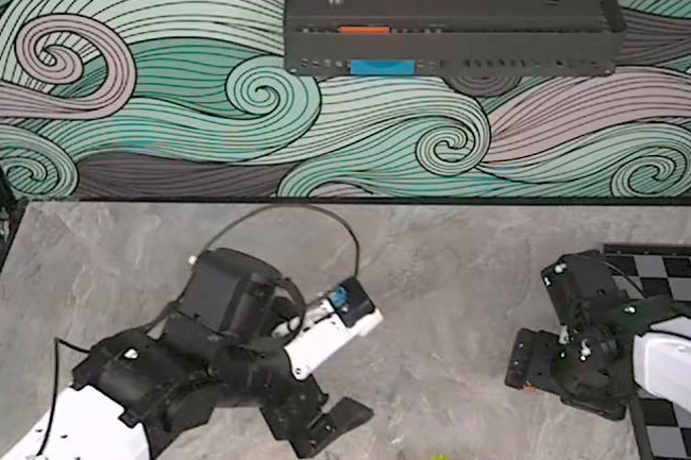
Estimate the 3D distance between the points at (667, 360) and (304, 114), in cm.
69.3
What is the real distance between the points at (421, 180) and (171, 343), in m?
0.744
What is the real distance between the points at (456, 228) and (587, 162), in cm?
23.8
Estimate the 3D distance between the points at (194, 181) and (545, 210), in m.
0.564
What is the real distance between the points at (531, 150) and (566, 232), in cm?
13.9
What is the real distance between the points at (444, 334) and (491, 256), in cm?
16.4
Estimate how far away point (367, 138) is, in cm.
119.4
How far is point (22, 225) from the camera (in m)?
1.203
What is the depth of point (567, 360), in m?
0.789
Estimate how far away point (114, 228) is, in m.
1.208
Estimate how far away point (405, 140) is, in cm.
119.6
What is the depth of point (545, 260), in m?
1.167
